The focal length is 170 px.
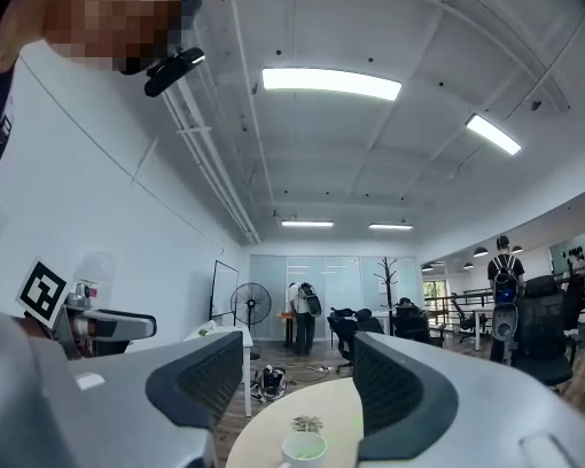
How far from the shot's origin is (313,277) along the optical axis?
16.054 ft

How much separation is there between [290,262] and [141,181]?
4119 millimetres

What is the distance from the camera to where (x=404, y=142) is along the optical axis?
2.734 meters

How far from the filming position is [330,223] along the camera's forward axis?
13.184 feet

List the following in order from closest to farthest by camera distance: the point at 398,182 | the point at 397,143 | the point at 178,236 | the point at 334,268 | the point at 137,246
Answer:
the point at 137,246 → the point at 178,236 → the point at 397,143 → the point at 398,182 → the point at 334,268

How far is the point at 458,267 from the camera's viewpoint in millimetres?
4362

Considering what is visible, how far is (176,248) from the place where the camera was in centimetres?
212.8

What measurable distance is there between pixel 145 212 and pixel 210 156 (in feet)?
3.745

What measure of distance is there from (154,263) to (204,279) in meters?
1.251

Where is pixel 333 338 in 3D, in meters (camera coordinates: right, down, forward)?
(1.062, 2.738, 4.008)

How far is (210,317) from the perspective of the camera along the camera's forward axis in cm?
236.4

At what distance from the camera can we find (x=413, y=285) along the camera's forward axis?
469.3 cm

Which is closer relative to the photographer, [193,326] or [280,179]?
[193,326]

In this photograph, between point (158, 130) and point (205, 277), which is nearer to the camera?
point (158, 130)

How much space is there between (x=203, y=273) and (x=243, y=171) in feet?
6.364

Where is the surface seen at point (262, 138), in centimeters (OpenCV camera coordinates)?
(-54.3, -171.3, 292.0)

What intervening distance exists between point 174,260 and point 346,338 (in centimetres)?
257.9

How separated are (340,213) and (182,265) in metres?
4.278

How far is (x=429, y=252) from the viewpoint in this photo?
14.767ft

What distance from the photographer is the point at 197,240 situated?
2.716 metres

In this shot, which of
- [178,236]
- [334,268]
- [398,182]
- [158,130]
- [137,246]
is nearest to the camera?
[137,246]

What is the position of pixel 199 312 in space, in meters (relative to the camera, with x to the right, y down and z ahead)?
(-1.564, 1.276, 2.523)

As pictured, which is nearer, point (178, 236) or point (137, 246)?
point (137, 246)
